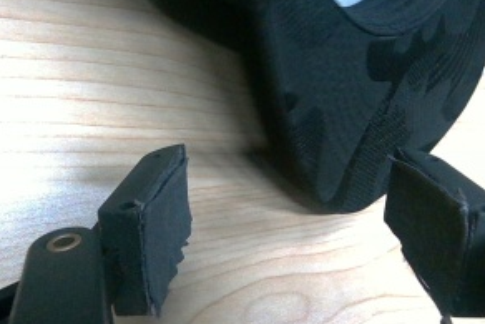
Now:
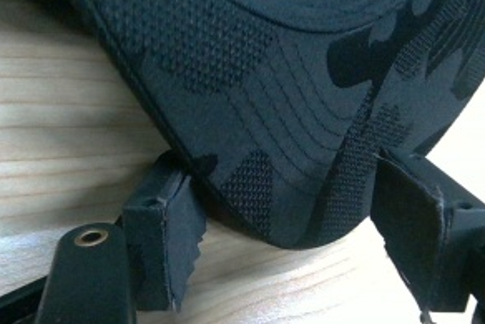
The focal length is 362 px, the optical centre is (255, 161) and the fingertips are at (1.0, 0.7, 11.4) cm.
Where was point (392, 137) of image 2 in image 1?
[399, 136]
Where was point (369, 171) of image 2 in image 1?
[381, 161]
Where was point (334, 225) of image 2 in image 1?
[354, 197]
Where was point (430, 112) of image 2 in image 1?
[425, 124]
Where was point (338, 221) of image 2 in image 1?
[356, 195]
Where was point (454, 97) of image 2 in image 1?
[442, 117]
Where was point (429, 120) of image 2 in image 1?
[424, 131]
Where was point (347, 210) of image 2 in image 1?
[364, 188]
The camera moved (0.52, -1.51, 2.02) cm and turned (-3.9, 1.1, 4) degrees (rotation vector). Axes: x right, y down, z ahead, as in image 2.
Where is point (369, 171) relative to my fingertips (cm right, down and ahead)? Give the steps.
In image 1: (381, 161)
Lens distortion: small
Without the rotation = (381, 161) rotated by (3.9, -1.1, -4) degrees = (372, 128)
Shift in y = 128 - 171 = -43 px
Pixels from centre = 128 - 161 = -33 px
Depth = (focal length * move down - pixels from centre * move ahead) / shift = (362 * (-1.51) - (-33) * 2.02) / (-43) = (-546.62 - (-66.66)) / (-43) = -479.96 / (-43) = 11.2 cm
Right of the camera = (x - centre x) * depth / focal length = (369 - 255) * 11.2 / 362 = 3.5 cm
Down from the camera = (y - centre y) * depth / focal length = (171 - 161) * 11.2 / 362 = 0.3 cm
Offset = (right, down, depth) - fingertips = (3.5, 0.3, 11.2) - (1.0, 0.7, 11.4) = (2.5, -0.4, -0.2) cm
Is that point where the fingertips would close? maybe
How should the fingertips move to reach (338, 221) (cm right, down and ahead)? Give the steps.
In image 1: (356, 195)
Lens distortion: small
Without the rotation = (356, 195) rotated by (3.9, -1.1, -4) degrees = (349, 163)
Shift in y = 163 - 221 = -58 px
Pixels from centre = 163 - 161 = 2 px
Depth = (focal length * move down - pixels from centre * move ahead) / shift = (362 * (-1.51) - 2 * 2.02) / (-58) = (-546.62 - 4.04) / (-58) = -550.66 / (-58) = 9.5 cm
Right of the camera = (x - centre x) * depth / focal length = (338 - 255) * 9.5 / 362 = 2.2 cm
Down from the camera = (y - centre y) * depth / focal length = (221 - 161) * 9.5 / 362 = 1.6 cm
Offset = (right, down, depth) - fingertips = (2.2, 1.6, 9.5) - (1.0, 0.7, 11.4) = (1.2, 0.9, -1.9) cm
Is that point where the fingertips would close? yes
